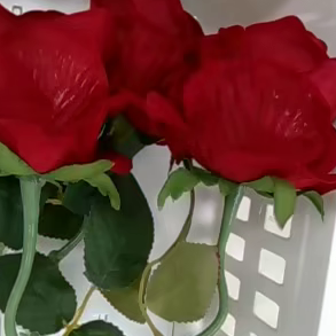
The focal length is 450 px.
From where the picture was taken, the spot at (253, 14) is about 27 cm away.
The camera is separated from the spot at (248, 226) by 27 cm.
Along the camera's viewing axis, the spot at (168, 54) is 18 cm out.
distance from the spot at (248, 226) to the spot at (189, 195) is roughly 4 cm
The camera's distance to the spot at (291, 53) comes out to 17 cm.
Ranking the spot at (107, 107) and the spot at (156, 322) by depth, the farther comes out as the spot at (156, 322).
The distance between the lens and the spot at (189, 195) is 29 cm.
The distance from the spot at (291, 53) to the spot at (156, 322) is 20 cm.
